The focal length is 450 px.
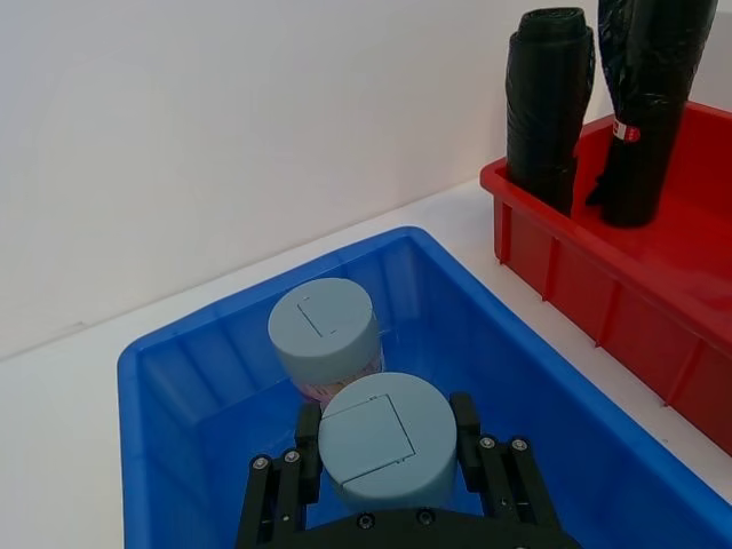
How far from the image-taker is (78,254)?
304 millimetres

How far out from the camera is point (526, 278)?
12.53 inches

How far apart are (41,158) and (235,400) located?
0.186 metres

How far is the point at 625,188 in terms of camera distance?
32.0 cm

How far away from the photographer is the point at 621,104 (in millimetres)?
291

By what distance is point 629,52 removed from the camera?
27.3cm

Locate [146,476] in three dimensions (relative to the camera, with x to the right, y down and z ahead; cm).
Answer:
(-8.3, 7.8, 16.7)

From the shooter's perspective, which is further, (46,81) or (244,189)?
(244,189)

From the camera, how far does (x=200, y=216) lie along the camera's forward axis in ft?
1.075

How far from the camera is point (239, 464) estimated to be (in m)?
0.242

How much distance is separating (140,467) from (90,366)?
0.576 ft

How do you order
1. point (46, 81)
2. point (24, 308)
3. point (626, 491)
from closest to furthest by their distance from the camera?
point (626, 491), point (46, 81), point (24, 308)

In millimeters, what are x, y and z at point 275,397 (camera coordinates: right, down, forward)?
(-56, 78, 270)

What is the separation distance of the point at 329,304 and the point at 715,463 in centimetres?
19.7

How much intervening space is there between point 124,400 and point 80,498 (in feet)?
0.314

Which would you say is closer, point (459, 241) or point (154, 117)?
point (154, 117)

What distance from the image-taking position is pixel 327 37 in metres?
0.303

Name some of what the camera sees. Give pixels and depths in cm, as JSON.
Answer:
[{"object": "blue box", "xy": [491, 342], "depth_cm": 21.7}, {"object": "gripped tub", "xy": [383, 442], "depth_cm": 16.4}]
